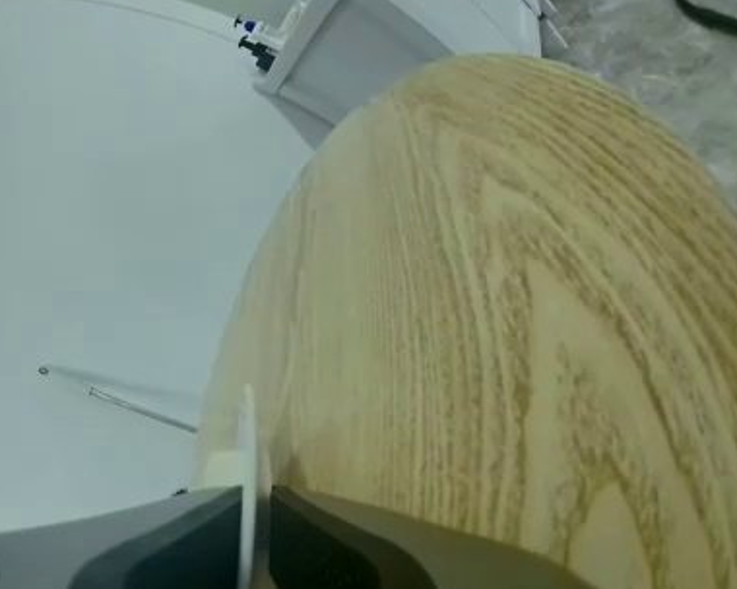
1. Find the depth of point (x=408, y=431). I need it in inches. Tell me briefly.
Along the camera's viewing axis, point (x=408, y=431) is 4.2 inches out.
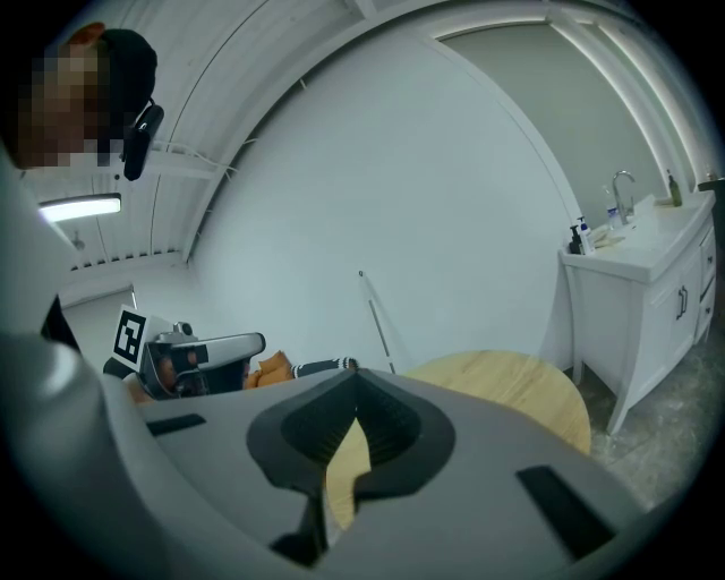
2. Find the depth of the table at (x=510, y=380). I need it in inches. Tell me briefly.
Along the camera's viewing axis, the table at (x=510, y=380) is 12.3 inches out.
